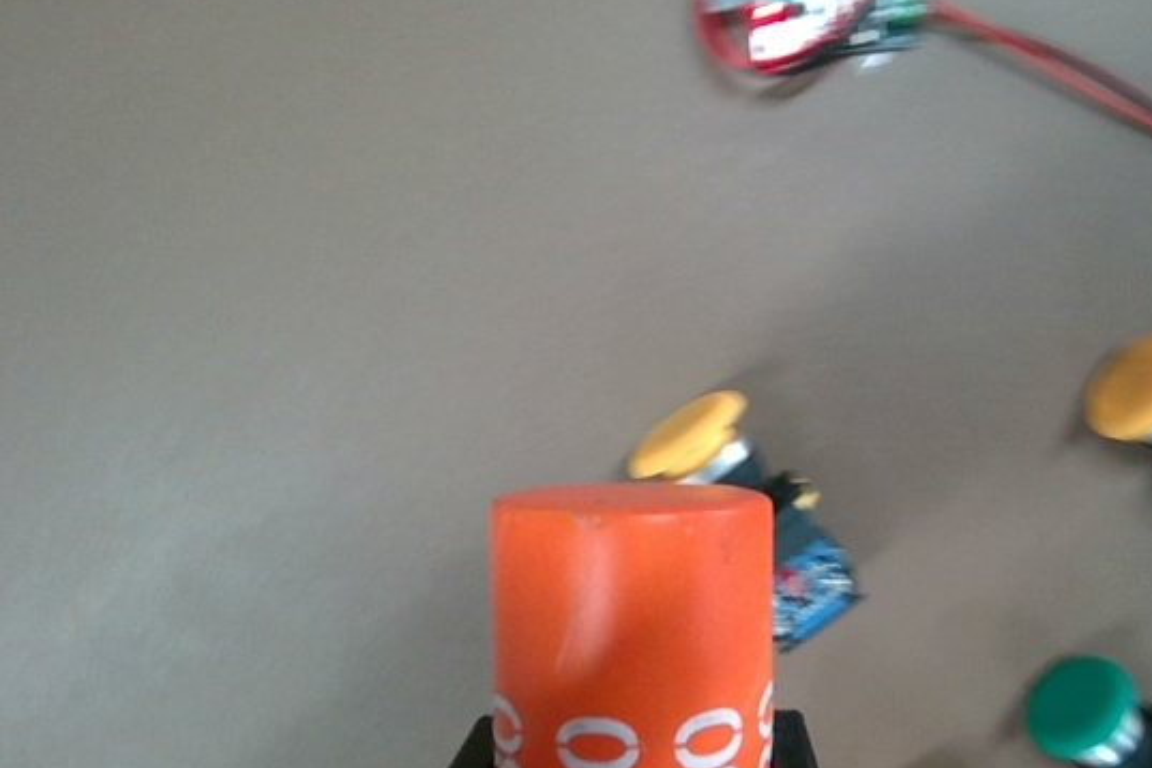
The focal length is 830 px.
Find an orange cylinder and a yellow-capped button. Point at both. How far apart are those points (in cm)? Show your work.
Orange cylinder: at (631, 588), depth ≈ 11.0 cm
Yellow-capped button: at (1142, 389), depth ≈ 26.4 cm
Difference in the image plane ≈ 15.6 cm
Depth difference = 26.4 - 11.0 = 15.4 cm
Distance = √(difference in the image plane² + depth difference²) = √(15.6² + 15.4²) = 21.9 cm
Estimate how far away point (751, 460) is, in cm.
25.4
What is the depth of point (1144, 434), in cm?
26.3
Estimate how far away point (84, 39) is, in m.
0.239
